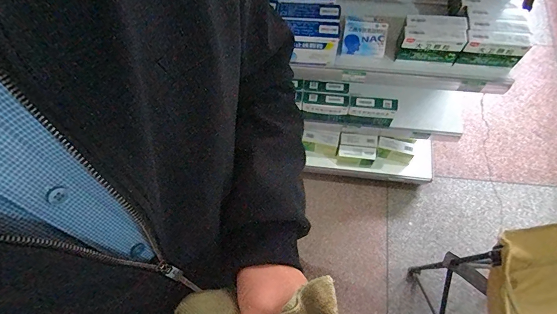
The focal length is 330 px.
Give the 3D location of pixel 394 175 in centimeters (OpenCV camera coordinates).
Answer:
(45.4, 7.4, 129.3)

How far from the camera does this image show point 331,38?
0.79 metres

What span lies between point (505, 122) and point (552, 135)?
8.05 inches

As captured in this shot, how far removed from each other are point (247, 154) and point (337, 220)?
1115mm

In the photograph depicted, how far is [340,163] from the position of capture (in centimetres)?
129.3

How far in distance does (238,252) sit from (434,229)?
1228 mm

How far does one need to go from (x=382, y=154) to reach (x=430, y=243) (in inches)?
15.63

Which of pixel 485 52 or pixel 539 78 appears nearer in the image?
pixel 485 52

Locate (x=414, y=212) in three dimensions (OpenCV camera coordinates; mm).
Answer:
(554, 226, 1342)

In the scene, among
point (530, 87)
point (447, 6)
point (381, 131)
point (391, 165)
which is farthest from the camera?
point (530, 87)

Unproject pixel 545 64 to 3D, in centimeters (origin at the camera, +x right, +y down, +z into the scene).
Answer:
(125.8, -43.1, 158.6)

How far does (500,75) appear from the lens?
831mm

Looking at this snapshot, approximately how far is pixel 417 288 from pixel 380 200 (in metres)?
0.36

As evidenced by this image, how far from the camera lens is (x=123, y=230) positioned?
0.23 m

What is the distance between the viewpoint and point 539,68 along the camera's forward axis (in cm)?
158.1

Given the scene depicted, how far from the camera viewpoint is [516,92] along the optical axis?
1.52m

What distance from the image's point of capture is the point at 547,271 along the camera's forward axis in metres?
0.94

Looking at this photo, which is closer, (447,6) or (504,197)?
(447,6)

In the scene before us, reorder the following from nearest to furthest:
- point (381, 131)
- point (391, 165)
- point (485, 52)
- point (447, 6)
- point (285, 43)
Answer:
point (285, 43) < point (485, 52) < point (447, 6) < point (381, 131) < point (391, 165)

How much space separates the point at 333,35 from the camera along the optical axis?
2.590 ft

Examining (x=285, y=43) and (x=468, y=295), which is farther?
(x=468, y=295)

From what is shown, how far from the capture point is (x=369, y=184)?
4.532ft

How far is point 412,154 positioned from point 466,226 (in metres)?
0.38
